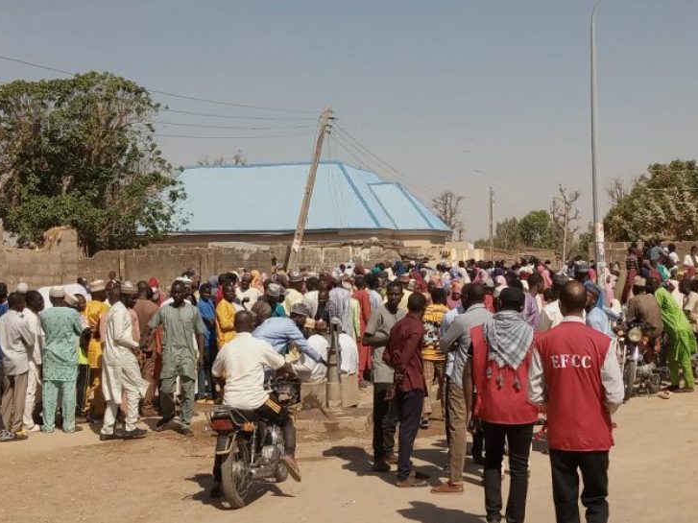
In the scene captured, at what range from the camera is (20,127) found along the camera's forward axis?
1274 inches

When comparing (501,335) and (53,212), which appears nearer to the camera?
(501,335)

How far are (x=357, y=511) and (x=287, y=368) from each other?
1.53 metres

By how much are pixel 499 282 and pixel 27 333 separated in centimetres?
672

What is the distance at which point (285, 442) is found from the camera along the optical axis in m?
8.65

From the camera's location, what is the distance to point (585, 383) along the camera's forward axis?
5805 mm

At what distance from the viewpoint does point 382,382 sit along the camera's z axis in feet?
30.2

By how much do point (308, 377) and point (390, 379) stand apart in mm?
1889

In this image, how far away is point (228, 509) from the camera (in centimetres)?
819

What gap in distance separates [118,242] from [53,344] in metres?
24.0

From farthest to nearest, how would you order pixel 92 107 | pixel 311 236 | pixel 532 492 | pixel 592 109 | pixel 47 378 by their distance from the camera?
pixel 311 236 → pixel 92 107 → pixel 592 109 → pixel 47 378 → pixel 532 492

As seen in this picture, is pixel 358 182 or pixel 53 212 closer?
pixel 53 212

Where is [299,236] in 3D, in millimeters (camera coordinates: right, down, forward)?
(-1548, -777, 30192)

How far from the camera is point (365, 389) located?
573 inches

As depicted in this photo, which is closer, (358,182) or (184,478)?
(184,478)

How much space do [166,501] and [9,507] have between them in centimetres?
136

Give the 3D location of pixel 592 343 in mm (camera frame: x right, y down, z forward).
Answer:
(1483, 497, 5795)

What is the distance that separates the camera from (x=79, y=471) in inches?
389

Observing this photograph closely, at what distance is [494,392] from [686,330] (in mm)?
7143

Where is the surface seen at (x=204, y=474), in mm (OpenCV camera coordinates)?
(-1416, 2102, 9599)

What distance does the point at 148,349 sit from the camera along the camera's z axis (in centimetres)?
1235

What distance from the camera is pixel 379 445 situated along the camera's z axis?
9240 millimetres

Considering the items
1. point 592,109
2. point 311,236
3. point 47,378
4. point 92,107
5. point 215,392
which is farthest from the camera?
point 311,236
